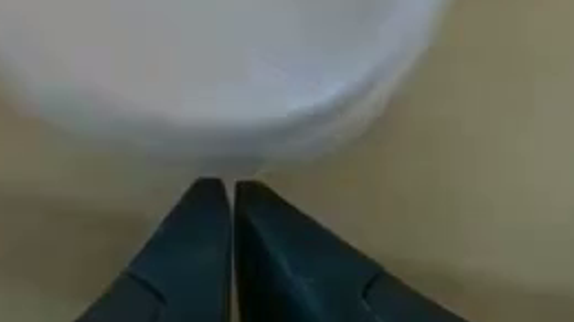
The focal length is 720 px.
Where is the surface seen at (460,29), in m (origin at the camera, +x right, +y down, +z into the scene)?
(0.030, -0.024, 0.133)

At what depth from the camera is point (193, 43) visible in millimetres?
106

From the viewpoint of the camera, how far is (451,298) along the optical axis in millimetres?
130

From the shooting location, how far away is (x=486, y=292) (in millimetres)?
129

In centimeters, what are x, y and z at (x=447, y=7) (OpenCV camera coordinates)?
(2.8, -2.8, 13.3)

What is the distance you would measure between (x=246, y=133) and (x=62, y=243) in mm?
50

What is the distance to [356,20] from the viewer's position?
107mm

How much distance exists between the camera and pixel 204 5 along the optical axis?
107mm

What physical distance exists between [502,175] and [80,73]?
2.90 inches

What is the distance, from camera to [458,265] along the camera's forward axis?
13.0 centimetres

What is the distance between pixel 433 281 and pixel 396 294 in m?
0.059

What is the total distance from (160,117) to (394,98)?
4.7 centimetres

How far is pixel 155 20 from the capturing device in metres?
0.106

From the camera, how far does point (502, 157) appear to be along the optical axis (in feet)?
0.429

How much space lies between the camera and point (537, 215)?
0.129 metres

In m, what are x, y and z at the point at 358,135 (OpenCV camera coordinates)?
(0.012, -0.005, 0.130)
